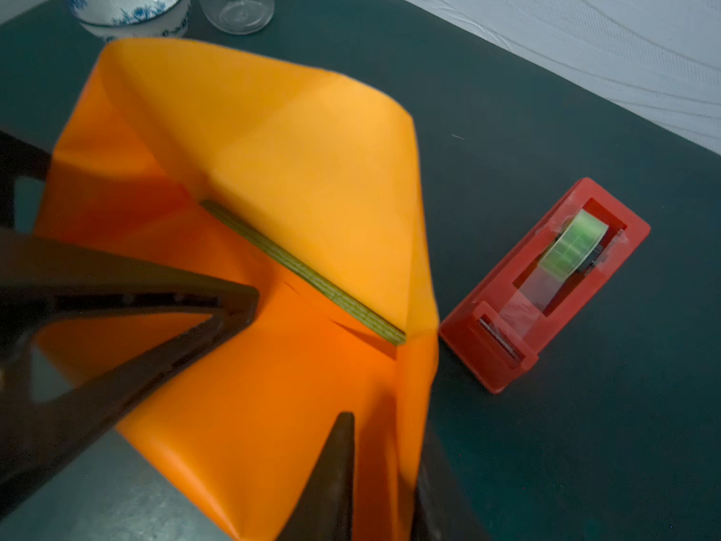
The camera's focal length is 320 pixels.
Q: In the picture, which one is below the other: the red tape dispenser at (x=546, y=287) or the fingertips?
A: the fingertips
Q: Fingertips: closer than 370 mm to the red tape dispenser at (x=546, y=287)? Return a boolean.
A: true
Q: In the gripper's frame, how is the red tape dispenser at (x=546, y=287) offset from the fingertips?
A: right 112 mm, down 30 mm, forward 113 mm
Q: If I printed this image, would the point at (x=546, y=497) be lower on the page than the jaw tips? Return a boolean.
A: true
